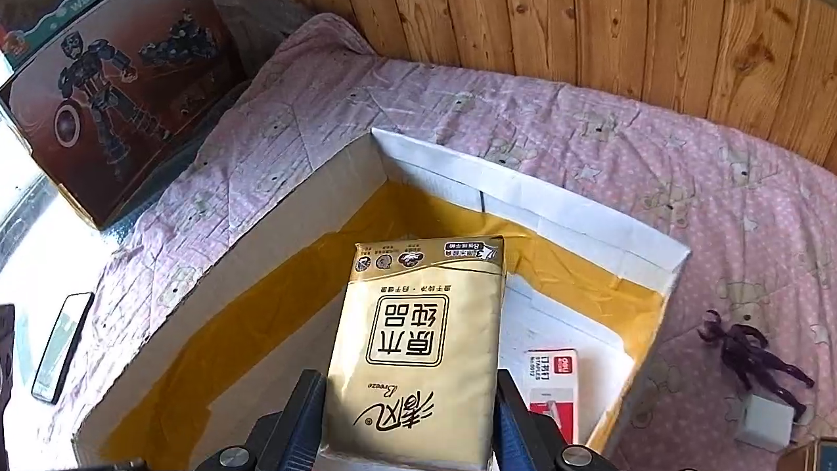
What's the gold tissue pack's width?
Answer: 4.9 cm wide.
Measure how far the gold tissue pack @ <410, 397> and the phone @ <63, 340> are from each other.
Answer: About 57.9 cm.
